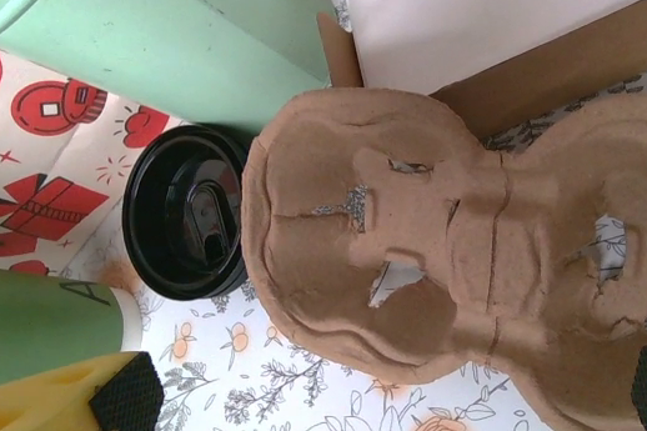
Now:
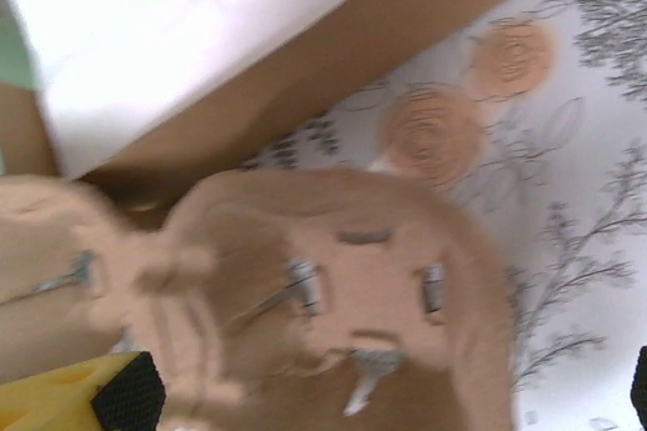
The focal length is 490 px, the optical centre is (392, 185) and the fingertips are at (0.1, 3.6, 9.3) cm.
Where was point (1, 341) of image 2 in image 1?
[285, 253]
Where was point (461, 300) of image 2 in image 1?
out of view
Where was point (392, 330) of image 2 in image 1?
out of view
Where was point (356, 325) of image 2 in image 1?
out of view
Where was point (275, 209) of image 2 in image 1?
out of view
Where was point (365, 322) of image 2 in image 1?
out of view
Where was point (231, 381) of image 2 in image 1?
[539, 324]
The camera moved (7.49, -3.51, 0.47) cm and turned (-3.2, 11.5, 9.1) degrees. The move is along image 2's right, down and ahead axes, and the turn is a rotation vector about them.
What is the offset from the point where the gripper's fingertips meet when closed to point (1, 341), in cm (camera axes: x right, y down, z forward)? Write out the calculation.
Same point in image 1: (285, 253)
Lens distortion: small
Without the rotation = (285, 253) rotated by (3.2, -11.5, -9.1) degrees = (188, 254)
Disparity in x = 188 − 1 = 187 px
Pixels from centre = 188 − 392 = -204 px
Depth = (focal length × move right − pixels from centre × move ahead) ÷ disparity = (490 × 7.49 − (-204) × 0.47) ÷ 187 = (3670.1 − (-95.88)) ÷ 187 = 3765.98 ÷ 187 = 20.1 cm
Right of the camera ≈ -16.3 cm
Down from the camera ≈ 6.5 cm
Offset = (right, down, depth) − fingertips = (-16.3, 6.5, 20.1) − (0.1, 3.6, 9.3) = (-16.4, 2.9, 10.8) cm
Between the fingers? no
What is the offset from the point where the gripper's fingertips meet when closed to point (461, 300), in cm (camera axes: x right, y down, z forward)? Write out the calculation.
Same point in image 1: out of view, so can't triangulate
Depth ≈ 11.8 cm
Right of the camera = (x − centre x) × depth ÷ focal length = (461 − 392) × 11.8 ÷ 490 = 1.7 cm
Down from the camera = (y − centre y) × depth ÷ focal length = (300 − 185) × 11.8 ÷ 490 = 2.8 cm
Offset = (right, down, depth) − fingertips = (1.7, 2.8, 11.8) − (0.1, 3.6, 9.3) = (1.6, -0.8, 2.5) cm
Between the fingers? no
